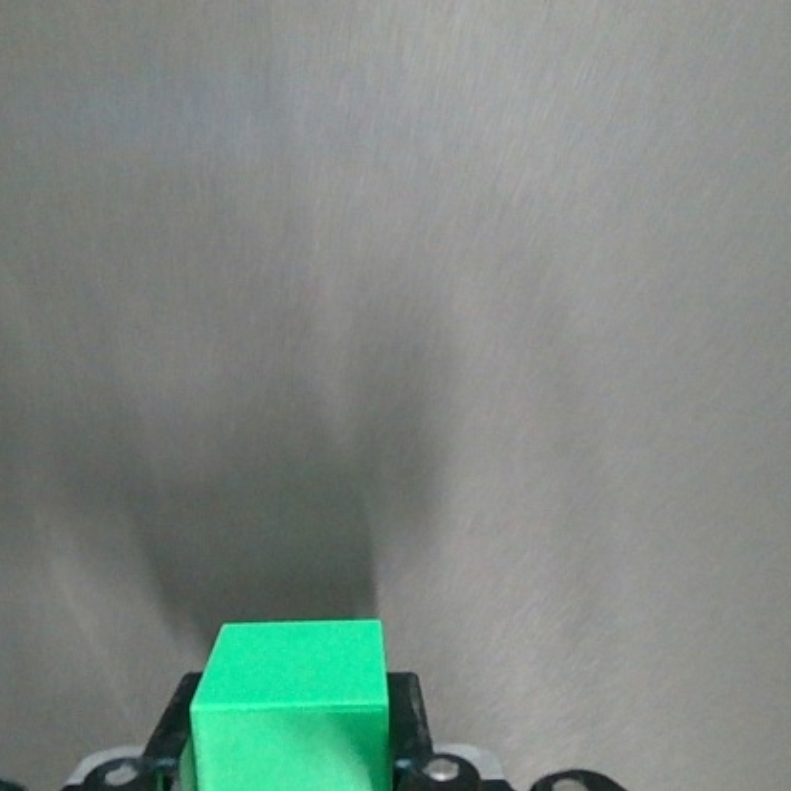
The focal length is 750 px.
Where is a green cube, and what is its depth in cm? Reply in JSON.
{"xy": [290, 709], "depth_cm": 13.1}
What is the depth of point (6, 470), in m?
0.17
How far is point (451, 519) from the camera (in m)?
0.17
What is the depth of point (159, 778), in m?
0.12
